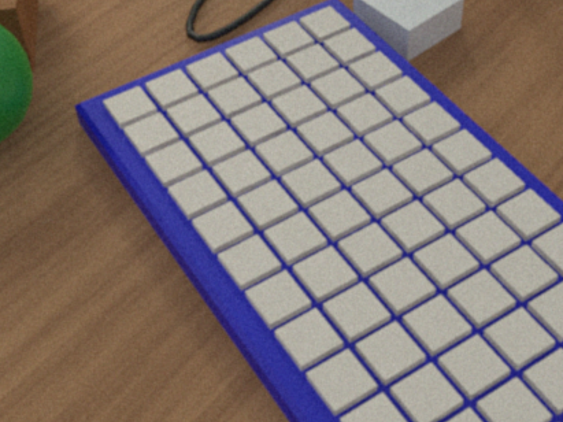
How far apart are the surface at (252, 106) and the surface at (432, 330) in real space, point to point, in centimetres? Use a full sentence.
The 3D distance between the surface at (252, 106) and the surface at (432, 330) comes to 12.7 cm.
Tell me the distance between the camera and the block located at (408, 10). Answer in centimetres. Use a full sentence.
The distance from the camera to the block located at (408, 10) is 43.4 cm.
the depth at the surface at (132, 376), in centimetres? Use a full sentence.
Along the camera's viewing axis, the surface at (132, 376) is 33.9 cm out.
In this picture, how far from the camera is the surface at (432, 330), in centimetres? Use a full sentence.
Looking through the camera, the surface at (432, 330) is about 32.5 cm away.
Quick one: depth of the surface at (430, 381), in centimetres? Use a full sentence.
The distance from the camera to the surface at (430, 381) is 31.3 cm.
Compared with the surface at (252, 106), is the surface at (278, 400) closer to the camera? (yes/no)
Yes.
